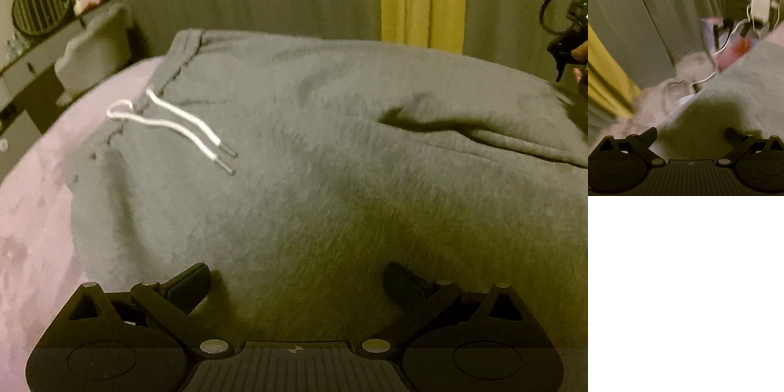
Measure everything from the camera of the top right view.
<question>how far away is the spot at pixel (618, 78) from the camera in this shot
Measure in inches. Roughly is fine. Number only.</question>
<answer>24</answer>
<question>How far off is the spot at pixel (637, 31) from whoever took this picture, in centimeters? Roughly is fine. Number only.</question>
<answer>50</answer>
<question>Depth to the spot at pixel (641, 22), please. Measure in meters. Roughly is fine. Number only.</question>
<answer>0.48</answer>
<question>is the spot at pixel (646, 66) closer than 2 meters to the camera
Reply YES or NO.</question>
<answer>YES.</answer>
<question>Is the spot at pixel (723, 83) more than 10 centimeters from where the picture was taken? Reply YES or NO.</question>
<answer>YES.</answer>
